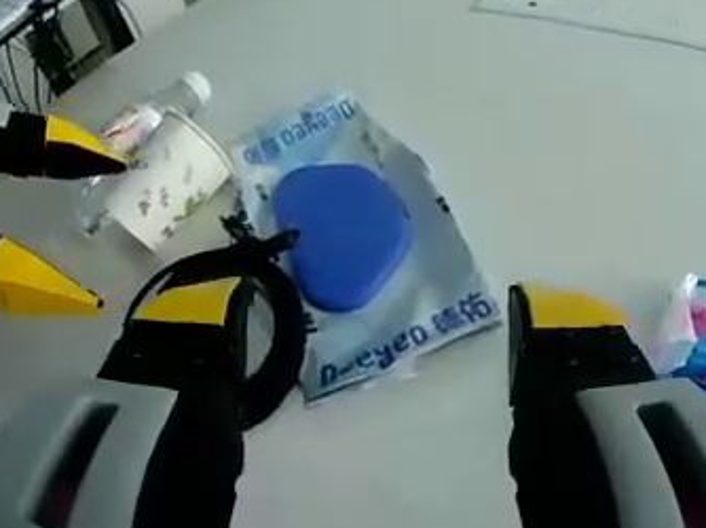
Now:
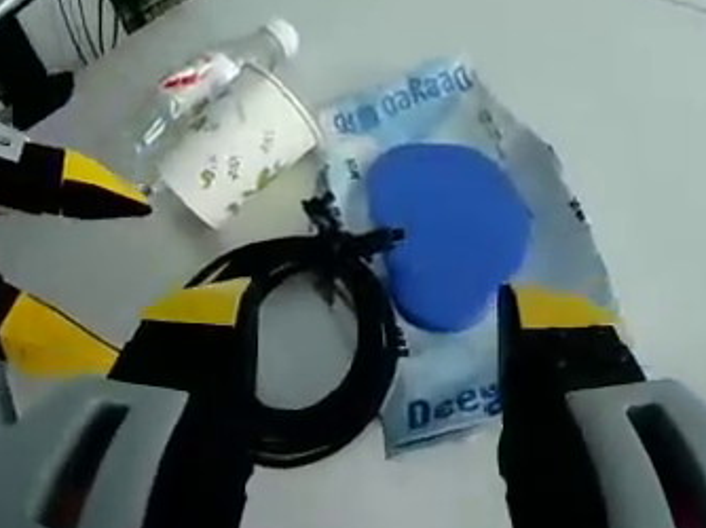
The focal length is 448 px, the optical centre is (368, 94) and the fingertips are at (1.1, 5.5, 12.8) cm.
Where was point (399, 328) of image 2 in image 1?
[306, 311]
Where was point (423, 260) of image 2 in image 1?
[321, 256]
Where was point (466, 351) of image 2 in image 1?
[360, 324]
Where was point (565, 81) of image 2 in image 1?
[437, 100]
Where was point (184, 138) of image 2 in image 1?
[122, 177]
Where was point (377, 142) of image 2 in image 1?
[279, 168]
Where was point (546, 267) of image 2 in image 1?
[422, 252]
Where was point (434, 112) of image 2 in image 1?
[325, 139]
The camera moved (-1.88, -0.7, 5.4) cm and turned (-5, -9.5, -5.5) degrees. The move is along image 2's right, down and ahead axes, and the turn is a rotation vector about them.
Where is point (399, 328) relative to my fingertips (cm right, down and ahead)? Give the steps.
In image 1: (306, 311)
Lens distortion: noticeable, but triangulation still works here
Without the rotation = (306, 311) rotated by (5, 9.5, 5.5) degrees = (364, 259)
Disparity in y = 259 - 328 = -69 px
Pixels from centre = 259 - 94 = 165 px
Depth = (focal length * move down - pixels from centre * move ahead) / disparity = (448 * (-0.7) - 165 * 5.4) / (-69) = (-313.6 - 891) / (-69) = -1204.6 / (-69) = 17.5 cm
Right of the camera ≈ 1.3 cm
Down from the camera ≈ 10.2 cm
Offset = (right, down, depth) - fingertips = (1.3, 10.2, 17.5) - (1.1, 5.5, 12.8) = (0.2, 4.7, 4.7) cm
If I closed now, would that point be between the fingertips? no
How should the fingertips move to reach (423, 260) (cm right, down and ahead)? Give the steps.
In image 1: (321, 256)
Lens distortion: small
Without the rotation = (321, 256) rotated by (5, 9.5, 5.5) degrees = (383, 211)
Disparity in y = 211 - 260 = -49 px
Pixels from centre = 211 - 94 = 117 px
Depth = (focal length * move down - pixels from centre * move ahead) / disparity = (448 * (-0.7) - 117 * 5.4) / (-49) = (-313.6 - 631.8) / (-49) = -945.4 / (-49) = 19.3 cm
Right of the camera ≈ 2.5 cm
Down from the camera ≈ 7.6 cm
Offset = (right, down, depth) - fingertips = (2.5, 7.6, 19.3) - (1.1, 5.5, 12.8) = (1.4, 2.1, 6.5) cm
If I closed now, would that point be between the fingertips? no
